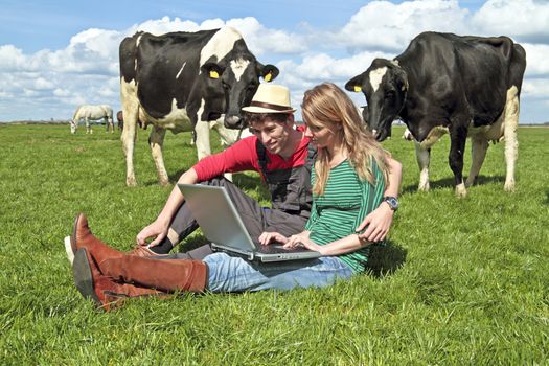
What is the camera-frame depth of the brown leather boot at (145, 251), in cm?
443.8
